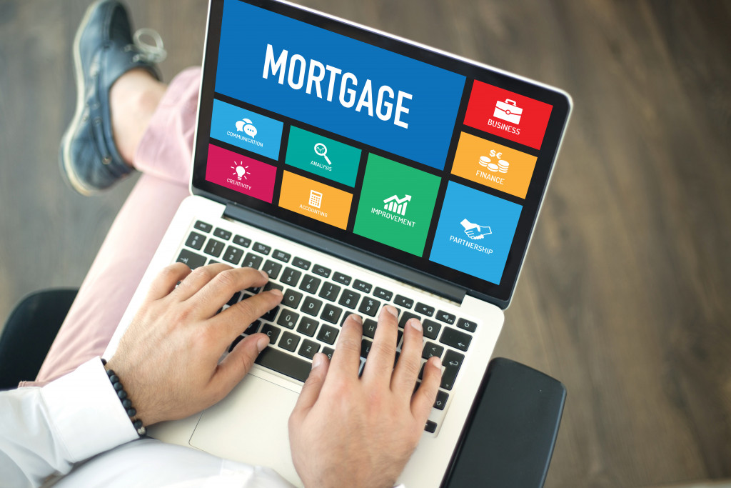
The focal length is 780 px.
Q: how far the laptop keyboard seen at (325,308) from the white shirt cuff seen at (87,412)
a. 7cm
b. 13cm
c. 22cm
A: c.
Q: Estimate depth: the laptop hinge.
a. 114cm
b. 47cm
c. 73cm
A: c.
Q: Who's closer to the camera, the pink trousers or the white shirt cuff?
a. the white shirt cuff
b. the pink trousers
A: a.
